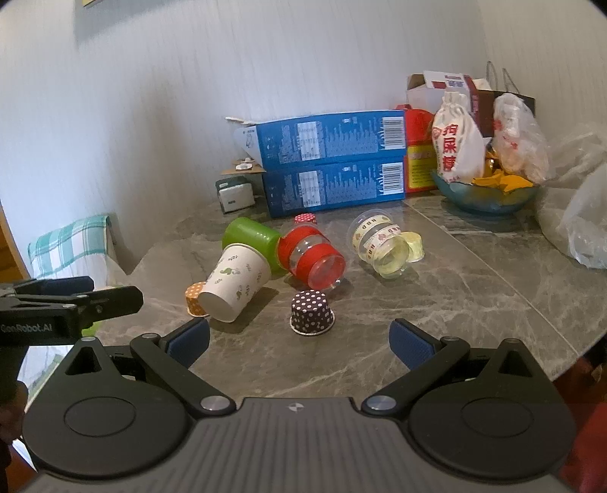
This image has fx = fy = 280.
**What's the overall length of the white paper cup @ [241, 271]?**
Around 95 mm

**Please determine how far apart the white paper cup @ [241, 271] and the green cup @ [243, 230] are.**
Around 97 mm

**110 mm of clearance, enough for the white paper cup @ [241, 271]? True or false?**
True

